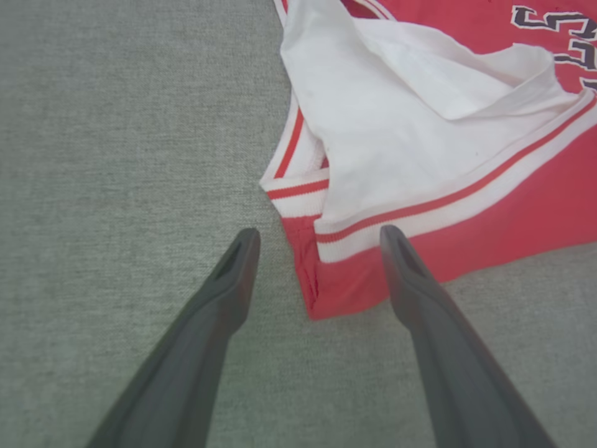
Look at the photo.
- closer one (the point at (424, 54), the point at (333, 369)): the point at (333, 369)
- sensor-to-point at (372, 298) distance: 12 centimetres
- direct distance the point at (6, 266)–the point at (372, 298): 14 centimetres
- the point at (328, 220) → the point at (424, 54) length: 10 centimetres
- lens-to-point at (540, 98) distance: 14 centimetres
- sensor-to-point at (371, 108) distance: 14 centimetres
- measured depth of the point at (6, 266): 13 centimetres
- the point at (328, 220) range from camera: 12 centimetres
